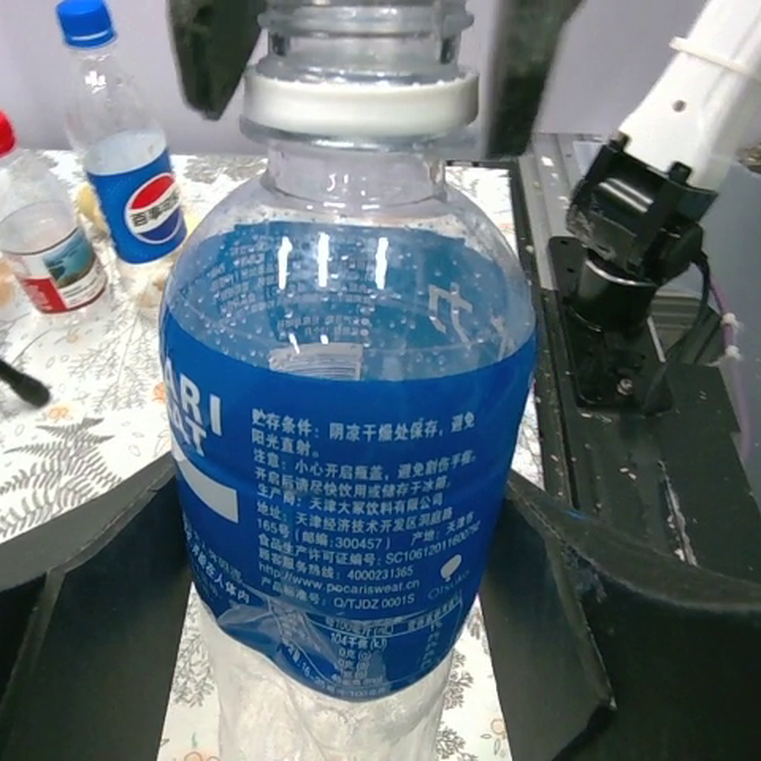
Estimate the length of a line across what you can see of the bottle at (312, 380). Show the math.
Real size ≈ 5.4 cm
Endpoints: (165, 380), (530, 380)
Size in pixels = 530 - 165 = 365 px
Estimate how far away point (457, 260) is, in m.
0.086
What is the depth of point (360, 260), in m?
0.082
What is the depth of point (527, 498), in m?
0.109
